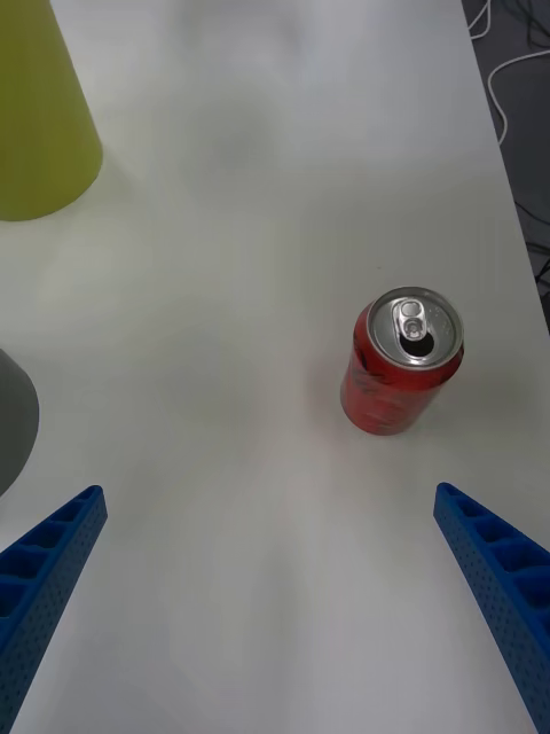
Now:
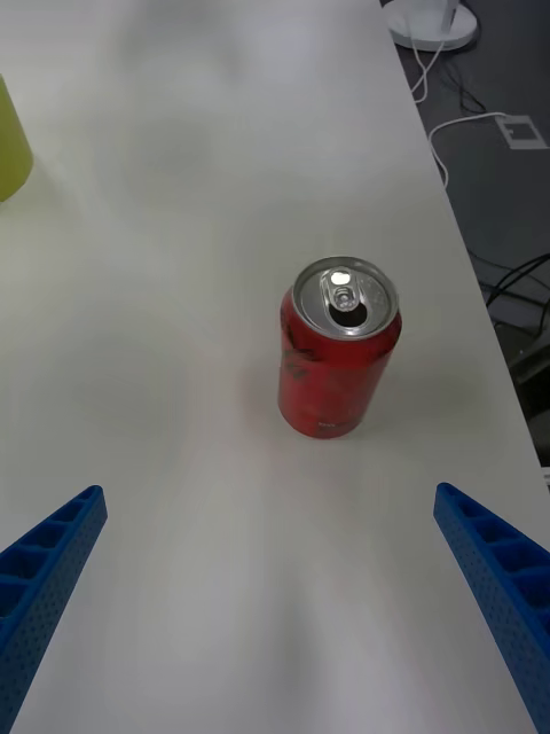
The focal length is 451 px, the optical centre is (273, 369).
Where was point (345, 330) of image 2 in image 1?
[413, 360]
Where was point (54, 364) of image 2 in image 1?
[138, 358]
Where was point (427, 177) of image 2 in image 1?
[490, 165]
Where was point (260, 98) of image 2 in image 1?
[320, 76]
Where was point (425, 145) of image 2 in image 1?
[490, 128]
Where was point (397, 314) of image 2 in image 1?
[461, 347]
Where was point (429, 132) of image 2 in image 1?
[488, 74]
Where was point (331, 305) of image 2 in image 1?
[401, 334]
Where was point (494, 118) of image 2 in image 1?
out of view
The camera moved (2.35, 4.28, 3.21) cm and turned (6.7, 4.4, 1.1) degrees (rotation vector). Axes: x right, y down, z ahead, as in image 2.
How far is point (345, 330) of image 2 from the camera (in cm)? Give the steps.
Same point in image 1: (413, 360)
Lens distortion: small
Corrected for the turn = (413, 360) rotated by (-6.7, -4.4, -1.1) degrees = (377, 410)
Parallax in y = 410 - 330 = 80 px
Pixels from centre = 410 - 369 = 41 px
Depth = (focal length · move down - pixels from centre · move ahead) / parallax = (451 · 4.28 - 41 · 3.21) / 80 = (1930.28 - 131.61) / 80 = 1798.67 / 80 = 22.5 cm
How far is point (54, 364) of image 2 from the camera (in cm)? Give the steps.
Same point in image 1: (138, 358)
Lens distortion: small
Corrected for the turn = (138, 358) rotated by (-6.7, -4.4, -1.1) degrees = (99, 414)
Parallax in y = 414 - 364 = 50 px
Pixels from centre = 414 - 369 = 45 px
Depth = (focal length · move down - pixels from centre · move ahead) / parallax = (451 · 4.28 - 45 · 3.21) / 50 = (1930.28 - 144.45) / 50 = 1785.83 / 50 = 35.7 cm
